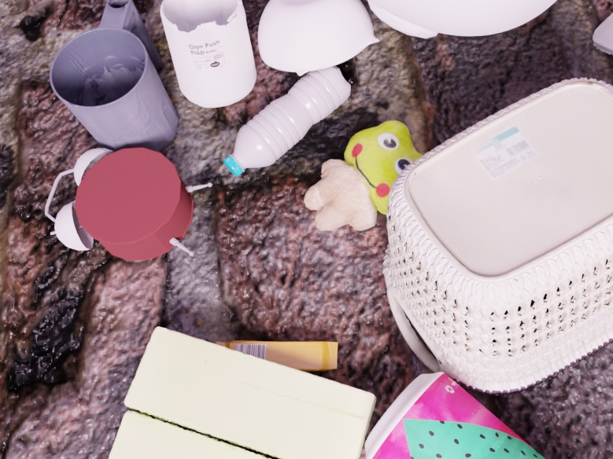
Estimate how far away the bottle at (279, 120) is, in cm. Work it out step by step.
Opposite edges: (228, 169), (341, 73)
True size: about 13.8 cm
Size in the image = sqrt((341 - 228)^2 + (169 - 73)^2) = 148 px
Focal length: about 720 px
Distance from the camera = focal length * true size / size in the image = 720 * 13.8 / 148 = 67.1 cm
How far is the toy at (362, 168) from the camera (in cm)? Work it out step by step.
Opposite edges: (396, 120), (327, 231)
True size: about 11.6 cm
Size in the image = sqrt((396 - 327)^2 + (231 - 120)^2) = 131 px
Distance from the camera = focal length * true size / size in the image = 720 * 11.6 / 131 = 63.8 cm
